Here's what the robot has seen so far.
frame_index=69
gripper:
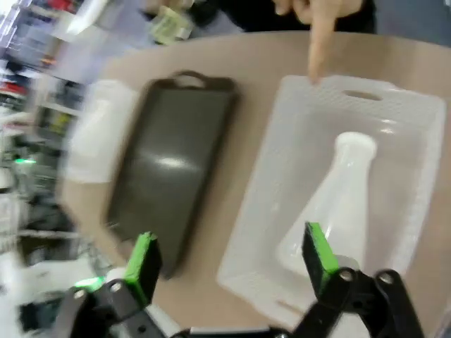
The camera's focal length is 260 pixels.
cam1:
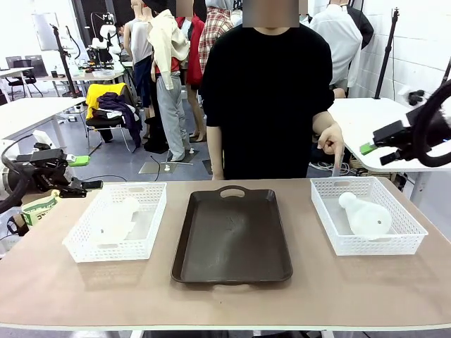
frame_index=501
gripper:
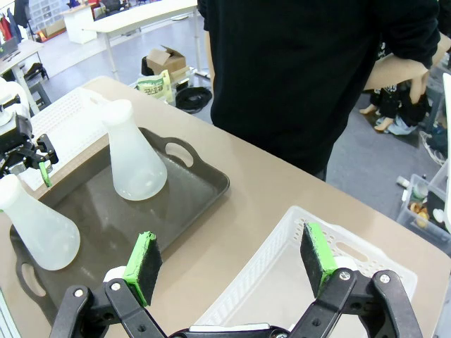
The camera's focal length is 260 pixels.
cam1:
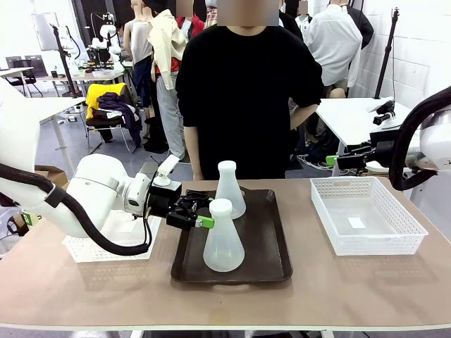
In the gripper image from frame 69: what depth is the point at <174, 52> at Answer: 23.7 inches.
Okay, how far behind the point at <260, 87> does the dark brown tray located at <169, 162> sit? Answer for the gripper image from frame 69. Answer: 3.8 inches.
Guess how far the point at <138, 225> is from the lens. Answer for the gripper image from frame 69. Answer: 21.7 inches.
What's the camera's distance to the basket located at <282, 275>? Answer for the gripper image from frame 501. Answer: 13.9 inches.
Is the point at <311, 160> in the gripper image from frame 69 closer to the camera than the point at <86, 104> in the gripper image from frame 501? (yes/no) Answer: Yes.
